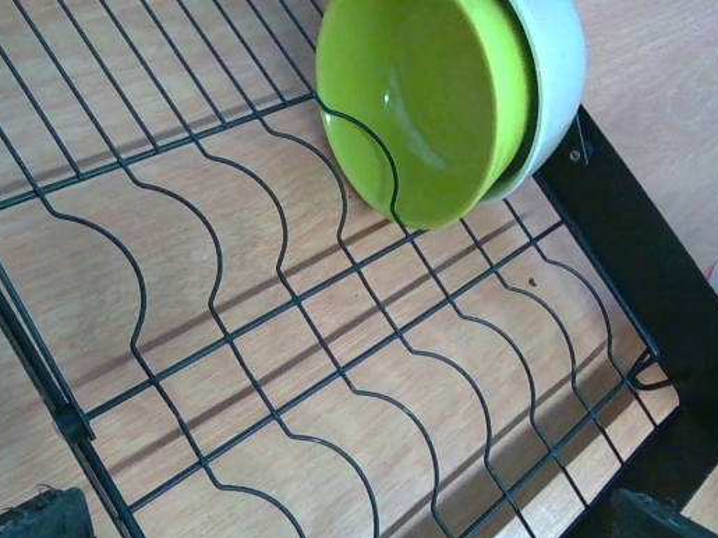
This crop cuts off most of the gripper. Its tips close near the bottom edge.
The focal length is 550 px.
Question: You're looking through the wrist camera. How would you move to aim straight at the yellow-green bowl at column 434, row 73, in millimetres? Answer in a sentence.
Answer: Jog 41 millimetres right and 69 millimetres up.

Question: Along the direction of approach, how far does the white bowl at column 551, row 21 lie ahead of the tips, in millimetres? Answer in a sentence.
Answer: I'd say 178 millimetres.

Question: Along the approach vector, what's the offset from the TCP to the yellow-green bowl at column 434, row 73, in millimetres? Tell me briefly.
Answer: Approximately 226 millimetres.

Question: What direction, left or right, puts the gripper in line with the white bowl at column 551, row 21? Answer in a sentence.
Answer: That's right.

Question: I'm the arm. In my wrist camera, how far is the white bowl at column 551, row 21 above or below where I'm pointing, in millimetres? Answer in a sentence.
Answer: Go 89 millimetres up.

